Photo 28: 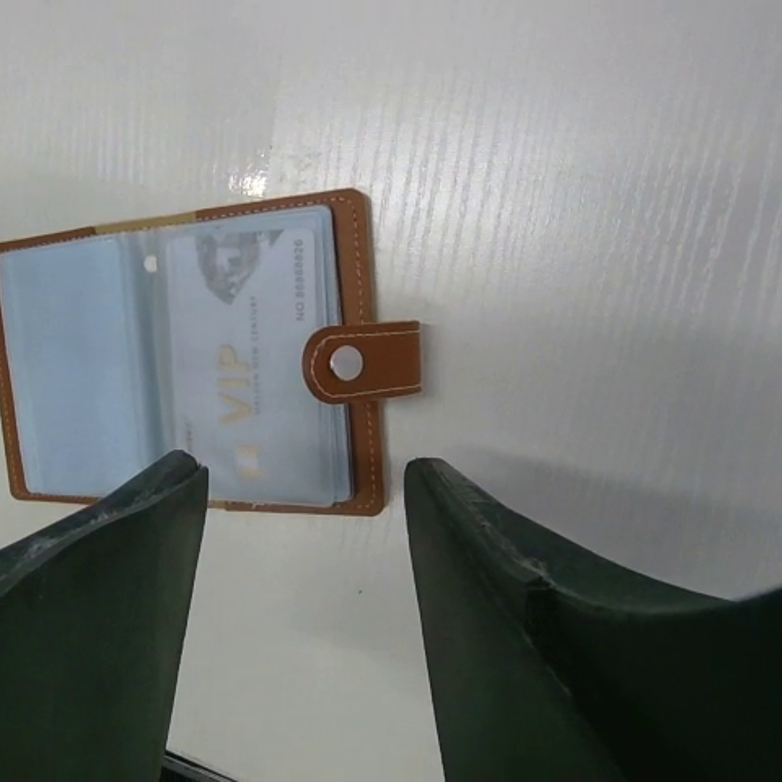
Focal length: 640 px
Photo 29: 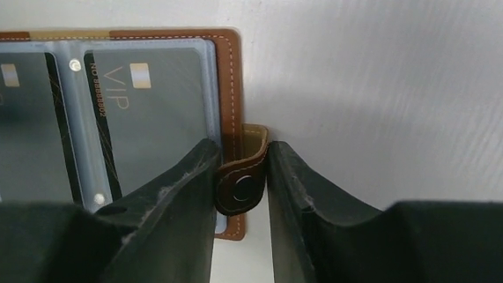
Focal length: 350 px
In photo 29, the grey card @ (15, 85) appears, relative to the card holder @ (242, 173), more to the left.
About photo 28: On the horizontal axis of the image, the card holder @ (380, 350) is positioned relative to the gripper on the right.
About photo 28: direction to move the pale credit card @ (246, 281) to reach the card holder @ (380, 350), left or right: right
